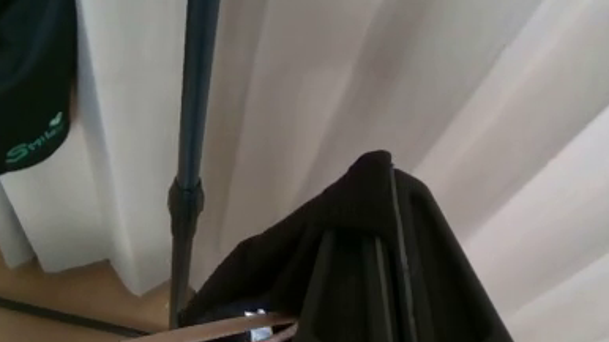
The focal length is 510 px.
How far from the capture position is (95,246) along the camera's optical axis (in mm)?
1214

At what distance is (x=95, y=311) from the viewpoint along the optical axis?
1.242 metres

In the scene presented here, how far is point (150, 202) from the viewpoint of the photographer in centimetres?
95.4

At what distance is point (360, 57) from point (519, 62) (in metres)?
0.197

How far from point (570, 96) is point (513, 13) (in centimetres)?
14.8

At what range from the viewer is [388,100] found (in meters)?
0.652

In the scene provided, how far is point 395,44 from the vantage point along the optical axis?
603mm

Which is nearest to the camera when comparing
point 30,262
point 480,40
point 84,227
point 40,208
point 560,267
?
point 480,40

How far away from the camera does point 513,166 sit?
674 mm

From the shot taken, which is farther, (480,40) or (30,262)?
(30,262)

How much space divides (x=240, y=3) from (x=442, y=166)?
334 millimetres

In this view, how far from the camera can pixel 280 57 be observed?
1.989ft

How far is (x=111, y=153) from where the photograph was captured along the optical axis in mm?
793

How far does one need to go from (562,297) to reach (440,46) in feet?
1.941

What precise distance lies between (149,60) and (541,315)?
85.0 centimetres

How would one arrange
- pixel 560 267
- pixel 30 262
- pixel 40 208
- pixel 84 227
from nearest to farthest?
pixel 560 267 < pixel 40 208 < pixel 84 227 < pixel 30 262

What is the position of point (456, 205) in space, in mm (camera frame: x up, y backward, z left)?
(-53, -783, -236)

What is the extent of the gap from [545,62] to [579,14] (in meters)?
0.062

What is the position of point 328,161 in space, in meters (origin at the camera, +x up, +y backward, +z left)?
(0.014, -0.815, -0.040)

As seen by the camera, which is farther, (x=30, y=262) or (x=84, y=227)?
(x=30, y=262)

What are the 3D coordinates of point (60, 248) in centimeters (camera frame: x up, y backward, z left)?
(-17.1, -116.0, 53.2)

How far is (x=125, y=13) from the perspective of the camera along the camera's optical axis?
61.1 centimetres
